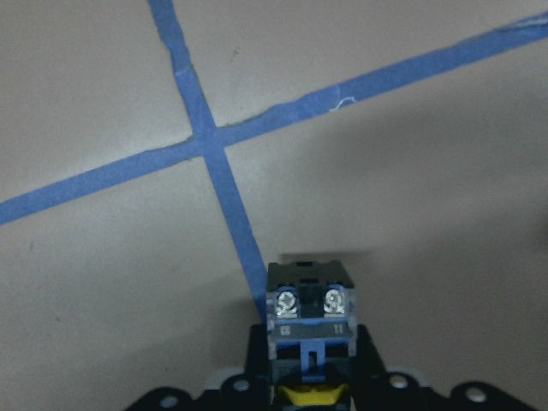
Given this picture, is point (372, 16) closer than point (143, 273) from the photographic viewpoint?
Yes

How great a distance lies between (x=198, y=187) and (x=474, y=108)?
0.398ft

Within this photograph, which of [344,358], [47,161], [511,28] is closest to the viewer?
[344,358]

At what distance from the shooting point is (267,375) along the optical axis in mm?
122

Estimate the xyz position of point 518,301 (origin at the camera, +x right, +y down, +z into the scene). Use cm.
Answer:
(10.5, 4.1, 17.1)

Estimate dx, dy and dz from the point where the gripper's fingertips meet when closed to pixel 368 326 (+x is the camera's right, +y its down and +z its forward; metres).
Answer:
(0.029, -0.004, 0.017)

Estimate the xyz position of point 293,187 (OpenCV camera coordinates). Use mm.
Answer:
(7, -9, 173)

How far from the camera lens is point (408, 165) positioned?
6.61 inches

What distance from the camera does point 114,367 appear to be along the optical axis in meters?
0.190

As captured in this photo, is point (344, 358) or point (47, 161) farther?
point (47, 161)

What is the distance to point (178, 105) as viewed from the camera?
0.566ft

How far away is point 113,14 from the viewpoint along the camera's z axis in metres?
0.170

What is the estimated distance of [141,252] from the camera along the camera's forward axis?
7.15 inches

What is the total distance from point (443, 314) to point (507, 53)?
112mm

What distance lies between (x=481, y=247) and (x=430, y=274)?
24 millimetres

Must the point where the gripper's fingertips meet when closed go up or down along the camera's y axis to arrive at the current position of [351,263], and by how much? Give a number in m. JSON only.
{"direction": "up", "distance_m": 0.033}

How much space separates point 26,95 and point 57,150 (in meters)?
0.028

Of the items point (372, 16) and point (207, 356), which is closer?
point (372, 16)

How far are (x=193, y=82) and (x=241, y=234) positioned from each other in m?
0.069

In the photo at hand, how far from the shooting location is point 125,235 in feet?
0.595

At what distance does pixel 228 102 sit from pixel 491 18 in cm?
11.2

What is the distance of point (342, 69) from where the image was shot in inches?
6.51

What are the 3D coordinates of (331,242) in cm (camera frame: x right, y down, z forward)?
(2.4, 1.6, 17.4)

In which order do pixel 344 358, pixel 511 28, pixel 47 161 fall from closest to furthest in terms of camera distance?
pixel 344 358 < pixel 511 28 < pixel 47 161

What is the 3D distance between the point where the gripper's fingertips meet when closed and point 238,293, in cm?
4.0

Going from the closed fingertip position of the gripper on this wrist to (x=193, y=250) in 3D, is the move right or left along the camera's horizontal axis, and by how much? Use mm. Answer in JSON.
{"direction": "left", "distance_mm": 50}

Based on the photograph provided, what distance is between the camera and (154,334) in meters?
0.186
